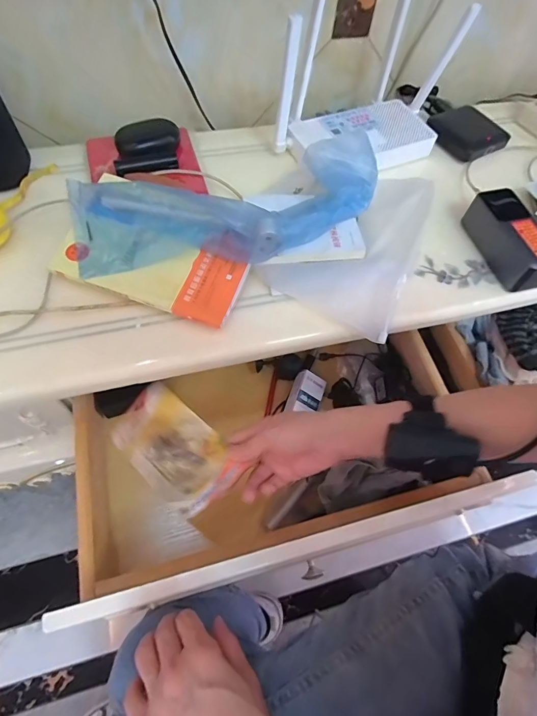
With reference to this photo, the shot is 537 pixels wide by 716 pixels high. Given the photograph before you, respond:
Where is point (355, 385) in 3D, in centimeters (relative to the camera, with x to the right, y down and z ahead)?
(12.4, 3.9, 56.9)

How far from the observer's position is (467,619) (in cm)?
32.6

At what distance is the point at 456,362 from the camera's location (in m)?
0.592

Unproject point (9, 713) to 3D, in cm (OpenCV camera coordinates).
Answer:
(-42.3, 58.2, 65.1)

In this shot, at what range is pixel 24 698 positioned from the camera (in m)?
0.663

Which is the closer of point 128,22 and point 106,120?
point 128,22

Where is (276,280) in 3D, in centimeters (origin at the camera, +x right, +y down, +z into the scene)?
(0.9, -9.2, 47.5)

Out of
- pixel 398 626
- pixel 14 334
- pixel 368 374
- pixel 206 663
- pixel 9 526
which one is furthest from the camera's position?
pixel 9 526

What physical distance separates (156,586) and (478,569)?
295 millimetres

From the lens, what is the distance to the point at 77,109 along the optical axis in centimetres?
60.5

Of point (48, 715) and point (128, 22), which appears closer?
point (128, 22)

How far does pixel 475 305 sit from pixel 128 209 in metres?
0.439

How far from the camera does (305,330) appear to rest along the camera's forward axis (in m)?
0.459

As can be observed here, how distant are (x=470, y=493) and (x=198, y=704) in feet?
1.059

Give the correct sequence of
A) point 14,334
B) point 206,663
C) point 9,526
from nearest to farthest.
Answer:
point 206,663 < point 14,334 < point 9,526

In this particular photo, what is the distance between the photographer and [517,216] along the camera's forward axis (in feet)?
1.628

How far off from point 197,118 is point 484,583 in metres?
0.736

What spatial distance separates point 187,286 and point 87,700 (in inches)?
27.96

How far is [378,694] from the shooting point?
281mm

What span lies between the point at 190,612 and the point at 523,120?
2.865 ft

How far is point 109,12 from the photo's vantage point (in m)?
0.513

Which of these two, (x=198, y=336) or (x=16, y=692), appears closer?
(x=198, y=336)

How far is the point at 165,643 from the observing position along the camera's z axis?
284 millimetres
